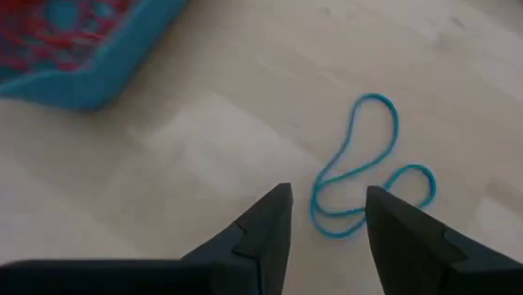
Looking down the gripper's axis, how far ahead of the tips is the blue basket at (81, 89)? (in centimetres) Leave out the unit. 5.1
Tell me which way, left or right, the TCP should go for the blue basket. left
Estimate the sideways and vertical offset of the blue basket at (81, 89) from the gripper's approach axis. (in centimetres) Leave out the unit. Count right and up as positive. -11.8, 2.9
